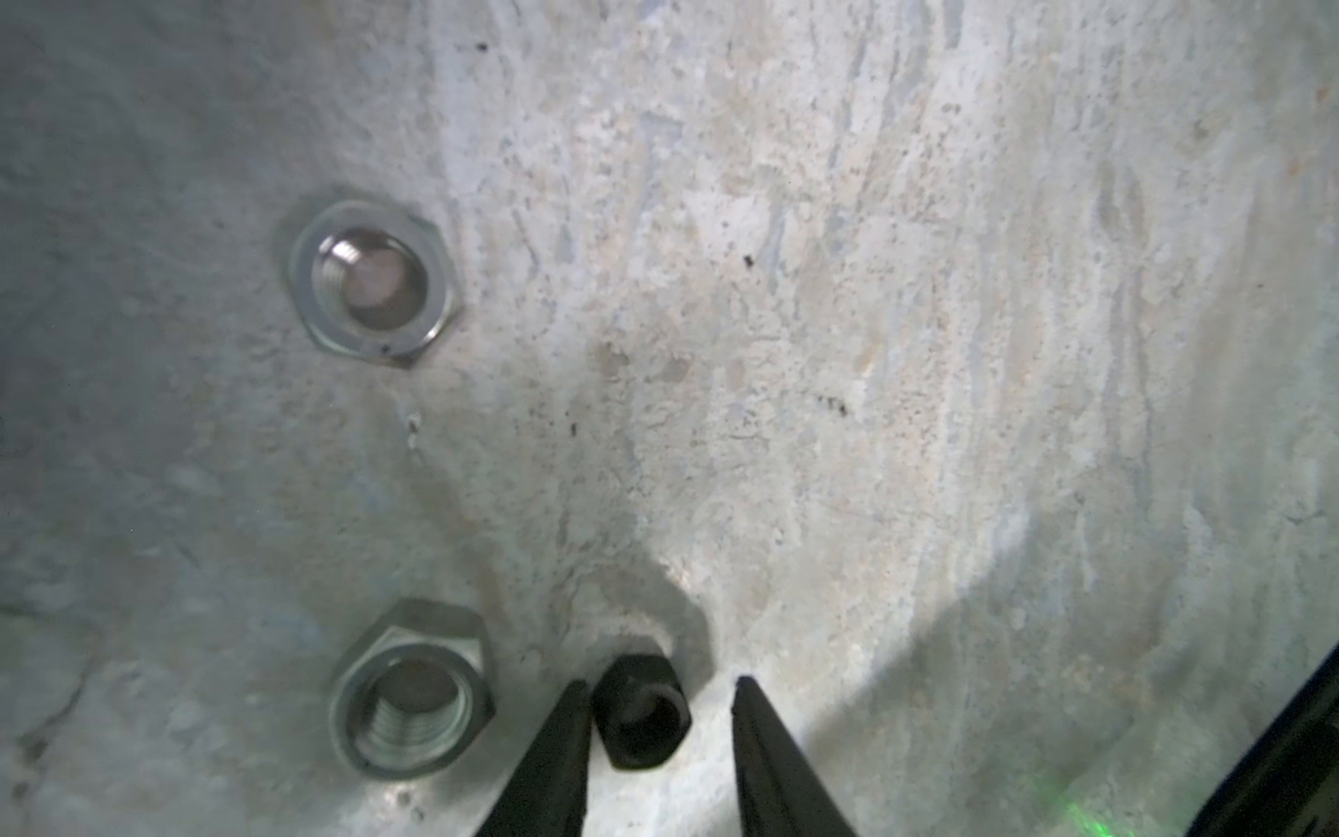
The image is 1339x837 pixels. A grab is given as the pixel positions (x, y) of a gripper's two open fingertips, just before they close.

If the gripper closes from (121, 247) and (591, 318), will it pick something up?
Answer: Yes

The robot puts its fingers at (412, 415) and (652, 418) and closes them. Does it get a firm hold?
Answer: No

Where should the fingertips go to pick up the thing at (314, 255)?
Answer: [[308, 416], [458, 173]]

